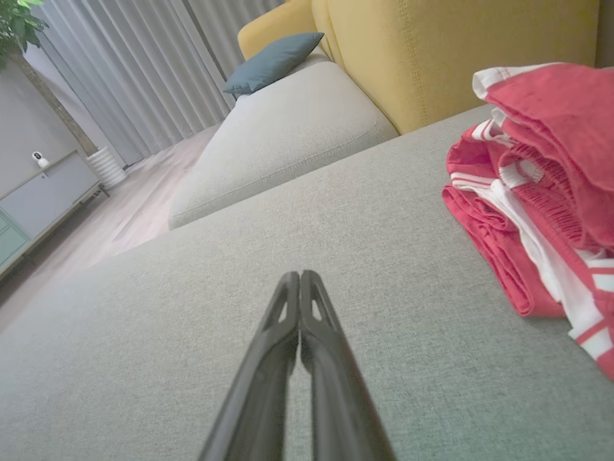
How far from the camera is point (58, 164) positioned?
2.551 meters

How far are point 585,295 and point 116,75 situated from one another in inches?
170.60

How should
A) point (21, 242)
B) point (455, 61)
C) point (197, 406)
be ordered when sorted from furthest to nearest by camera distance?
point (21, 242), point (455, 61), point (197, 406)

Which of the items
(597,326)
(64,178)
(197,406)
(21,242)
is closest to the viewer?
(597,326)

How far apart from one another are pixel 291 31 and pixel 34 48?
2720 millimetres

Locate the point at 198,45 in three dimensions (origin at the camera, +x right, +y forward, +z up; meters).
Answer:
(-1.118, 3.327, 1.904)

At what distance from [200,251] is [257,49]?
8.818ft

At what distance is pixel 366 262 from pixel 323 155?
0.426m

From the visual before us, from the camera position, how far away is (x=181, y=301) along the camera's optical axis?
32.1cm

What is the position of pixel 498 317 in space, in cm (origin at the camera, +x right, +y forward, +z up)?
(11.3, 18.5, -5.1)

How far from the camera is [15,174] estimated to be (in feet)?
8.206

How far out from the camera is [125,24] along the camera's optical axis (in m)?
3.207

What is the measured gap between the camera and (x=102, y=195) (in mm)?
3155

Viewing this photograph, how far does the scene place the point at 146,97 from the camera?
358.2 cm

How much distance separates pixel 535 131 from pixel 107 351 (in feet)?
1.301

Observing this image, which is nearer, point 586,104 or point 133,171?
point 586,104

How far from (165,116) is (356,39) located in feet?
11.349

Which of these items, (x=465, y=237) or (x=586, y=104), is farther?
(x=465, y=237)

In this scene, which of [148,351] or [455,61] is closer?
[148,351]

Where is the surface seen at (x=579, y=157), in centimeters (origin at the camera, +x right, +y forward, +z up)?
(12.7, 15.0, 3.4)

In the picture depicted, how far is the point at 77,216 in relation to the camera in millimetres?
2902

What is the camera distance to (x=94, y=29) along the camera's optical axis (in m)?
3.214

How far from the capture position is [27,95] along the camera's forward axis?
9.416ft
